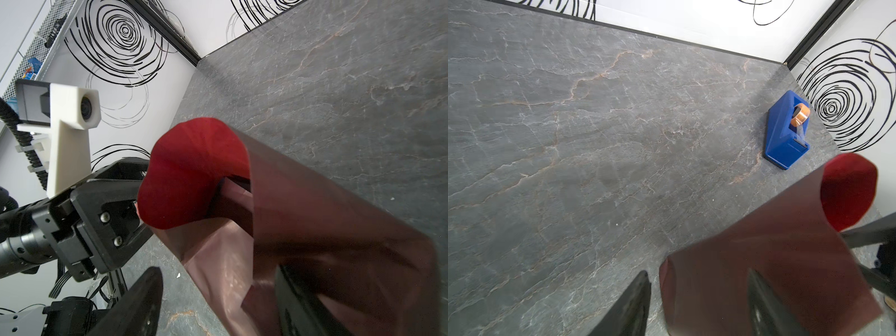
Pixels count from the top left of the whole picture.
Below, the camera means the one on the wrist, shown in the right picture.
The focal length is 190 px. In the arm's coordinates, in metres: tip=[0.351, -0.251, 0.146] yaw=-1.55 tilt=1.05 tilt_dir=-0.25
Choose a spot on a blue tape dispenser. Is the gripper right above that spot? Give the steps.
Blue tape dispenser: at (786, 131)
Where the gripper would land: (644, 281)
Offset right in the image ≈ 0.227 m
Offset up in the image ≈ 0.240 m
Image right, in the arm's axes = (cos(yaw), sin(yaw)) = (cos(-1.55), sin(-1.55)) = (0.021, -1.000)
Image up, in the arm's axes = (-sin(yaw), cos(yaw)) = (1.000, 0.021)
Move = offset right × image right + offset up × image up = 0.227 × (0.021, -1.000) + 0.240 × (1.000, 0.021) = (0.245, -0.222) m
Target = tip + move = (0.351, -0.251) + (0.245, -0.222) = (0.596, -0.473) m
Distance to move = √(0.245² + (-0.222)²) = 0.331 m
Lined up (within 0.02 m)? 0.331 ≥ 0.02, so no
